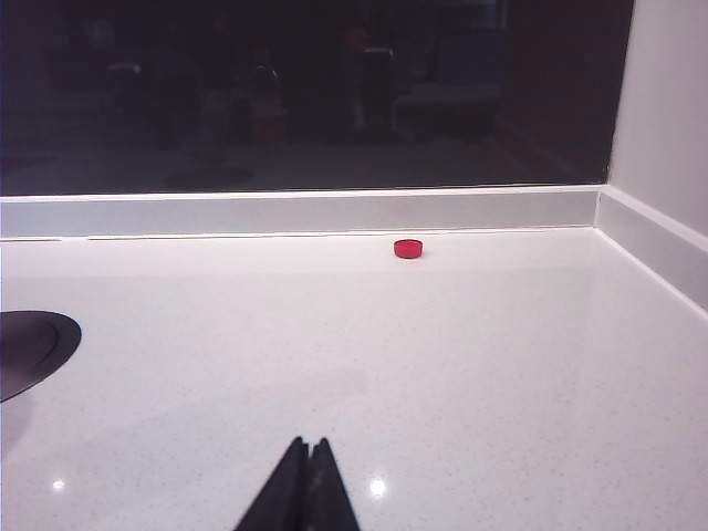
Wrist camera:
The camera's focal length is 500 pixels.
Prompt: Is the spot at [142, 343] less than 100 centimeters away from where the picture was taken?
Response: Yes.

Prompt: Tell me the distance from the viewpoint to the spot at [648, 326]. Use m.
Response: 0.426 meters.

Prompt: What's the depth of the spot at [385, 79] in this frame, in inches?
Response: 24.8 inches.

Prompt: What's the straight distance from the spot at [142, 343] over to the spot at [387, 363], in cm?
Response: 20.0 centimeters.

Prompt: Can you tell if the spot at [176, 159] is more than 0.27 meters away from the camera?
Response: Yes.

